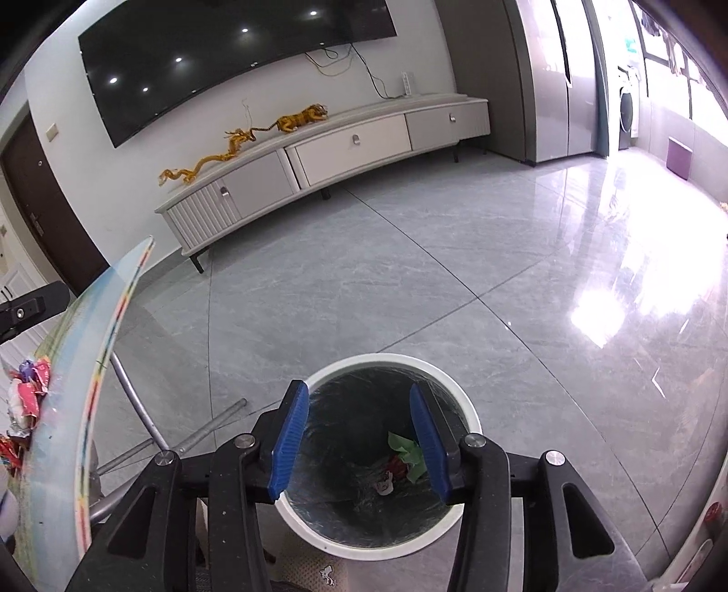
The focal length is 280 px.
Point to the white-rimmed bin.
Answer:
(463, 412)

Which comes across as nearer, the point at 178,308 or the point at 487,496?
the point at 487,496

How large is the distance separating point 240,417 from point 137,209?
132.4 centimetres

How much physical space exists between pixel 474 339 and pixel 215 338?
810 millimetres

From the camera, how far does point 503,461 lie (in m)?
0.064

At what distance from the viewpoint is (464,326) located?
67.2 cm

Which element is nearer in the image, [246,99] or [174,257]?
[246,99]

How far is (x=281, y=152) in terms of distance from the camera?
3.387 feet

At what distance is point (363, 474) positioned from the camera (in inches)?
17.99

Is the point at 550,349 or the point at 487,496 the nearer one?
the point at 487,496

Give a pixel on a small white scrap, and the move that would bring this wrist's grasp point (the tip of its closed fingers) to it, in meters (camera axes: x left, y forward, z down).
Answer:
[385,485], offset (-0.044, 0.295, 0.256)

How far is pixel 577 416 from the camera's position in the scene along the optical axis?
0.439 m

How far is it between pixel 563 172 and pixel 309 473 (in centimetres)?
179.9

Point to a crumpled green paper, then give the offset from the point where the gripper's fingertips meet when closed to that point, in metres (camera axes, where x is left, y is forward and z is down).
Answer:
(404,448), offset (-0.075, 0.299, 0.183)

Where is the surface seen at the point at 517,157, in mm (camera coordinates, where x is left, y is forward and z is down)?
(-927, 1252, -933)

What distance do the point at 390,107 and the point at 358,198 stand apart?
506 mm

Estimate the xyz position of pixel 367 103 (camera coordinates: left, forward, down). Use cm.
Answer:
(-4.8, 123.8, -120.3)

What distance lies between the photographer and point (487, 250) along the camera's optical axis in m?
0.836

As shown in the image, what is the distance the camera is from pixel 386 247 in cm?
96.1

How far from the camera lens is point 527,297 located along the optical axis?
0.678 m
